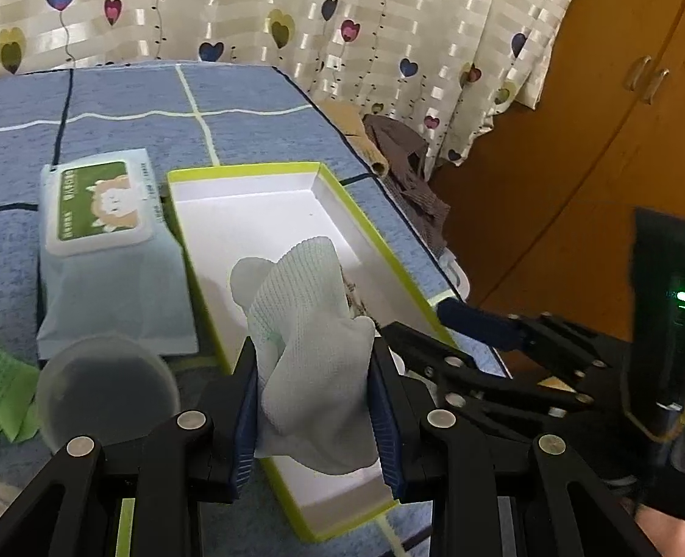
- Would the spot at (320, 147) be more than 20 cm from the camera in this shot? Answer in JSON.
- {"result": true}
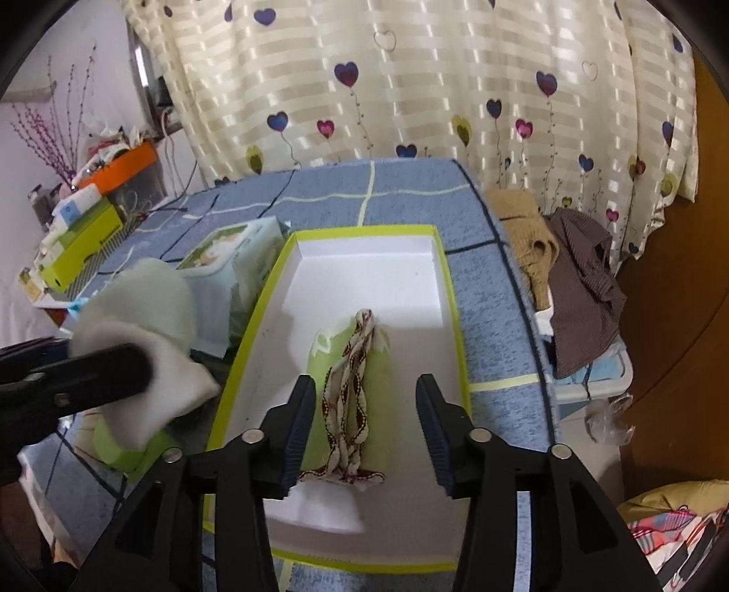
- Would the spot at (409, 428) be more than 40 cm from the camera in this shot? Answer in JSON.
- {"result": false}
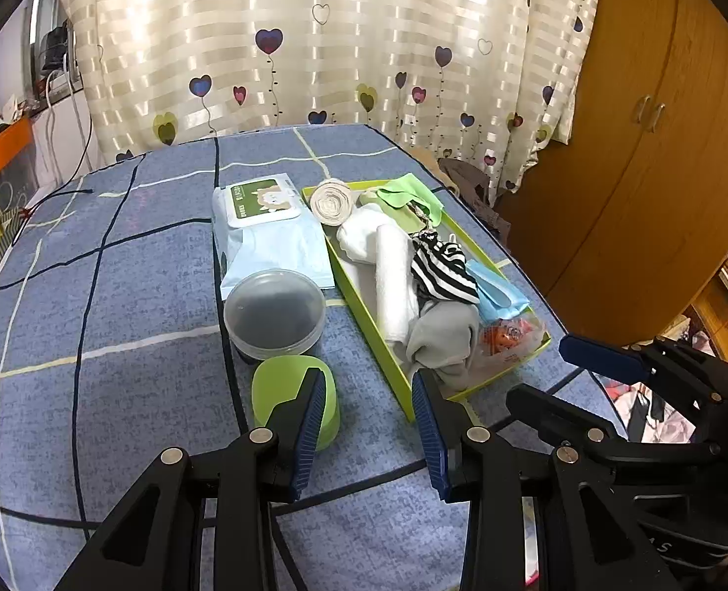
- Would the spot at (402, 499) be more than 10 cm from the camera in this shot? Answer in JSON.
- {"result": true}
